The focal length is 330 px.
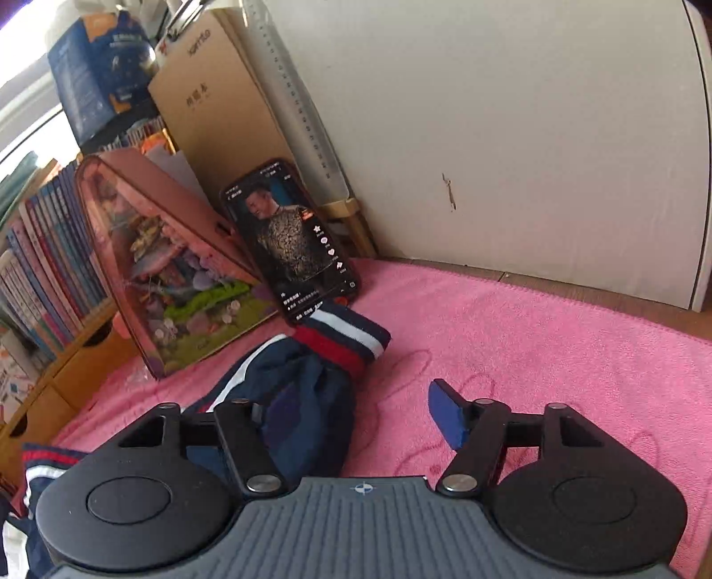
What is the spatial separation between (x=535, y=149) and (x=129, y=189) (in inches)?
12.42

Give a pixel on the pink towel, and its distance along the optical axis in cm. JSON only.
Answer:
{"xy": [512, 338], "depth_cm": 17.4}

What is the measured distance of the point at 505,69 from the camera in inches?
5.18

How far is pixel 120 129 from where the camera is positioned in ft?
1.039

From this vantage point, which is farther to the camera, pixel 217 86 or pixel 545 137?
pixel 217 86

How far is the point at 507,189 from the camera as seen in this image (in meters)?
0.183

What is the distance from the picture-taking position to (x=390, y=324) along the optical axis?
228 mm

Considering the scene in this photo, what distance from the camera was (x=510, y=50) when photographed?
0.121 metres

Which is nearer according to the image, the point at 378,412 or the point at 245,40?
the point at 378,412

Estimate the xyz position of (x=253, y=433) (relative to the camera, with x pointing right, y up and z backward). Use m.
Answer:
(-0.027, -0.031, -0.075)

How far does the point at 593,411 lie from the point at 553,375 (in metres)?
0.030

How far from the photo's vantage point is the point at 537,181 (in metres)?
0.163

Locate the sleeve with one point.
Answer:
(307,374)

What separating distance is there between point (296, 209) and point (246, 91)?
12.1 cm

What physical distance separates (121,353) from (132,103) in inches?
14.19

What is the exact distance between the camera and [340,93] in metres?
0.222

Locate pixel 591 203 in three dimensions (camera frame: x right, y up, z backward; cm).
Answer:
(12.4, 5.7, -14.5)

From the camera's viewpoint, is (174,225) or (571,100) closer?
(571,100)

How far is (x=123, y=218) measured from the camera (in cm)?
23.8
